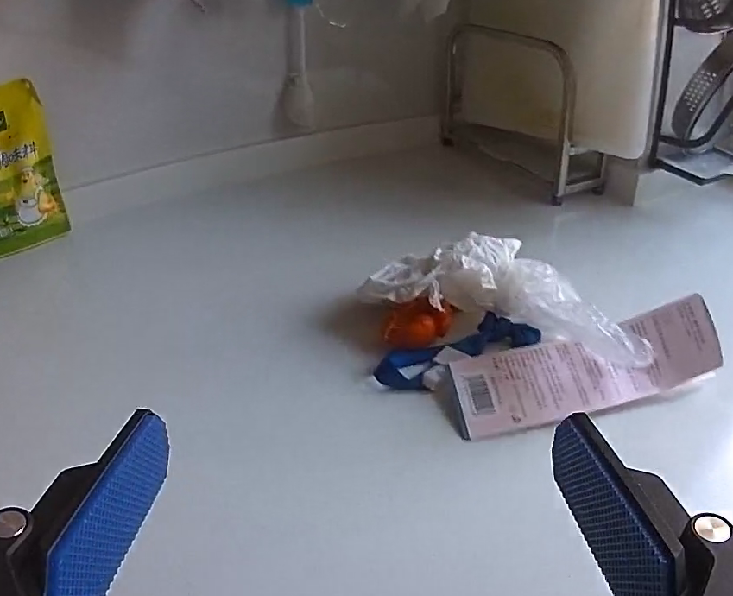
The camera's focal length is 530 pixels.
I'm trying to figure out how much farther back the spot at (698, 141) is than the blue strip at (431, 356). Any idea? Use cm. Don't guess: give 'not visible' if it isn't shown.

approximately 12.2 centimeters

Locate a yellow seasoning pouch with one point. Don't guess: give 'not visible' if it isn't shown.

(8, 174)

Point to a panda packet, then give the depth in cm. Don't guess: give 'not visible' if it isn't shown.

not visible

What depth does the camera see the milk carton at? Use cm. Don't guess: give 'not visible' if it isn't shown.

not visible

